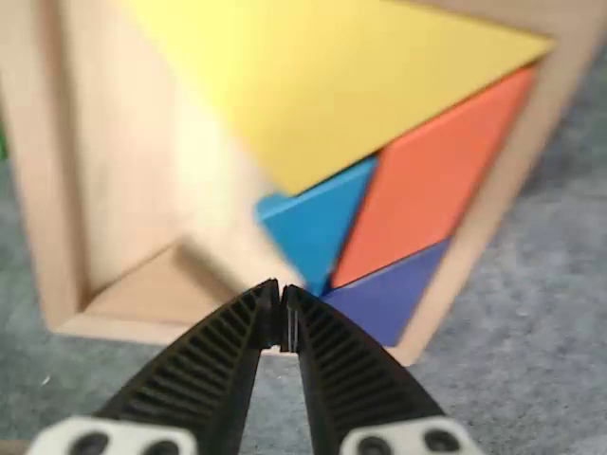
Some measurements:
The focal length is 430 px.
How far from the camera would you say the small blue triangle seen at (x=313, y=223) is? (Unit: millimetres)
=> That's 114 mm.
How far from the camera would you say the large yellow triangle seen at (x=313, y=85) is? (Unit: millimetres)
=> That's 94 mm.
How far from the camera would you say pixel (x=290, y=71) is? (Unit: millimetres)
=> That's 92 mm.
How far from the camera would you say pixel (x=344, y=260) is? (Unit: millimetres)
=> That's 122 mm.
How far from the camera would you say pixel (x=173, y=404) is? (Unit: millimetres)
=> That's 82 mm.
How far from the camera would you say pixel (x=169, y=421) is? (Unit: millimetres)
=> That's 78 mm.
